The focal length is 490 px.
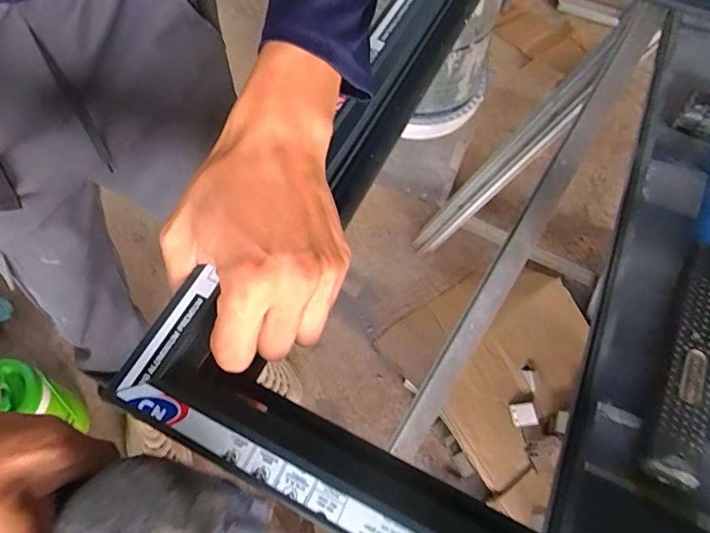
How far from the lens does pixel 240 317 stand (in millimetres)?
233

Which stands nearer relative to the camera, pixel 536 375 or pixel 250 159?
pixel 250 159

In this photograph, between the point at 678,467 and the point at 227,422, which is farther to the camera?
the point at 678,467

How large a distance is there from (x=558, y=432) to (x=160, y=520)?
1.028 meters

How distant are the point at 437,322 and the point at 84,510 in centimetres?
97.5

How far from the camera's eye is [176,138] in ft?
1.824

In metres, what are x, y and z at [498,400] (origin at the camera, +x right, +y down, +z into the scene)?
(0.299, 0.279, 1.050)

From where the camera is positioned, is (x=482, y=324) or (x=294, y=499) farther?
(x=482, y=324)

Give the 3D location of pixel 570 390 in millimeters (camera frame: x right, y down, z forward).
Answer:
(468, 271, 1101)

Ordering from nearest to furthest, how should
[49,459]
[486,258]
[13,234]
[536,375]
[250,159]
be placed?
[49,459], [250,159], [13,234], [536,375], [486,258]

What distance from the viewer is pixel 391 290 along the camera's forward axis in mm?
1245

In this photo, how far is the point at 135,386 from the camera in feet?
0.774

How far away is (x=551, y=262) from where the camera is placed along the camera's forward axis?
1.215m

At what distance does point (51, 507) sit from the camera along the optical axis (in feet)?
0.664

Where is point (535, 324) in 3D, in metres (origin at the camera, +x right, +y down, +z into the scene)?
(0.401, 0.129, 1.120)

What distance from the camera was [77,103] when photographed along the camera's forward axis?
490 millimetres

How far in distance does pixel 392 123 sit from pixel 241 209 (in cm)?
18.9

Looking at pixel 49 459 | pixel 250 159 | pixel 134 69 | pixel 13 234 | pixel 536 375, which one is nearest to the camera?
pixel 49 459

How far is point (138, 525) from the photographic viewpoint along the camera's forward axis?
0.572 feet

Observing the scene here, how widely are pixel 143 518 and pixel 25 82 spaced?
465 mm

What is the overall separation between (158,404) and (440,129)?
1060mm

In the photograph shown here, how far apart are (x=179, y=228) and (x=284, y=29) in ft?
0.392

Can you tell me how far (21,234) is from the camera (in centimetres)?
56.9
